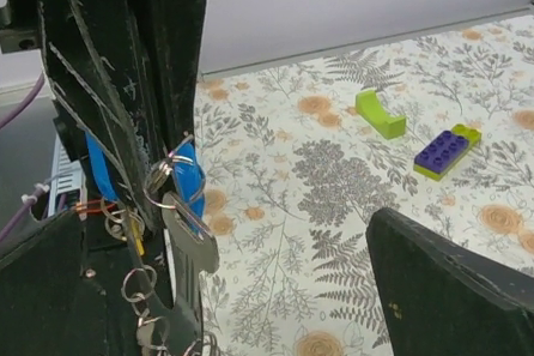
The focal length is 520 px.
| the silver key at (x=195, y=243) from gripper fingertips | 1.8 cm |
